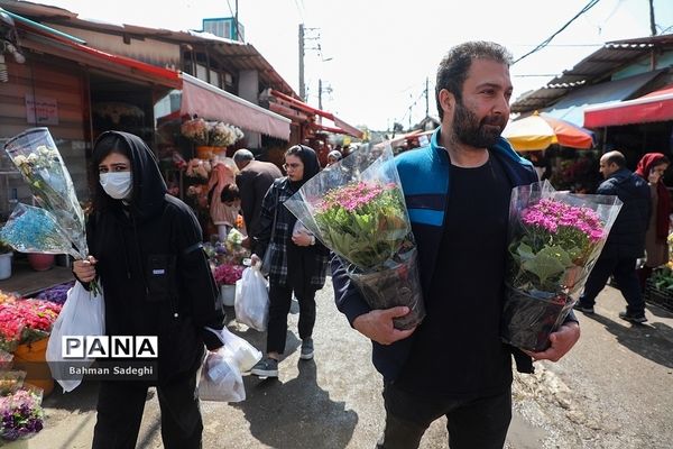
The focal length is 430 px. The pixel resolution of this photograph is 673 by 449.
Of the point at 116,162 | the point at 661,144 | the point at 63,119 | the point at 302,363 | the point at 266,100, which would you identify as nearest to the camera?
the point at 116,162

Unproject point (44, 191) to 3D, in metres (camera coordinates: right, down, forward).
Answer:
(-1.46, -0.17, 2.16)

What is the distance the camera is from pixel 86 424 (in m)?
2.98

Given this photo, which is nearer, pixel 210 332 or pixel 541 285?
pixel 541 285

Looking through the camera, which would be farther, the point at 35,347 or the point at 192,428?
the point at 35,347

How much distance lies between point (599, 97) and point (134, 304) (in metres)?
12.4

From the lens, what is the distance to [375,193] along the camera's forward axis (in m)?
1.52

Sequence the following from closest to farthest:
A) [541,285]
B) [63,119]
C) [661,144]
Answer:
[541,285]
[63,119]
[661,144]

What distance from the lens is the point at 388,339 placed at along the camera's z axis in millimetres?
1560

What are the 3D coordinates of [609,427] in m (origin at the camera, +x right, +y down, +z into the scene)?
(1.96, 1.45, 3.11)

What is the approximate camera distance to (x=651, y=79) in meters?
9.63

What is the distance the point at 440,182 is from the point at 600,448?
96.8 inches

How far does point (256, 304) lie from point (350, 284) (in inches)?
90.4

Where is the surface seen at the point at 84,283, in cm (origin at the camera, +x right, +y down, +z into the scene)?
(-123, 29, 211)

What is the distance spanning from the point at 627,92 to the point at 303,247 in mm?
9674

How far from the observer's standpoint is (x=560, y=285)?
4.91 feet

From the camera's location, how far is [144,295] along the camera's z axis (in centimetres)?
210

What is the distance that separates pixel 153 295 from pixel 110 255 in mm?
296

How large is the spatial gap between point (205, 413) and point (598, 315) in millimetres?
4730

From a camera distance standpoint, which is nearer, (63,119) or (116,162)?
(116,162)

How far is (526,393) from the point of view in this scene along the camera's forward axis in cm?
352

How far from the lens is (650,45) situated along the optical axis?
32.9 ft

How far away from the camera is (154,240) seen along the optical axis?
2.10 m
